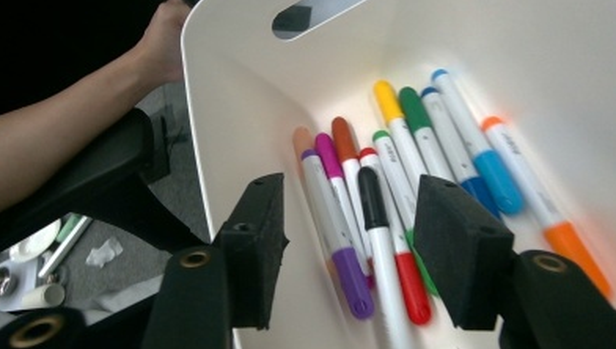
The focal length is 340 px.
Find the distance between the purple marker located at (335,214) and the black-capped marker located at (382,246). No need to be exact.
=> ~4 cm
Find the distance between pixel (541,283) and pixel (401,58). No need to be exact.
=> ~26 cm
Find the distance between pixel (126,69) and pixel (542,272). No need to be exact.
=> ~39 cm
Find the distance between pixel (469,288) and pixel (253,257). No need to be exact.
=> ~5 cm
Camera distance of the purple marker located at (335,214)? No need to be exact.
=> ~26 cm
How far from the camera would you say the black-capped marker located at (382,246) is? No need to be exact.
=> ~24 cm
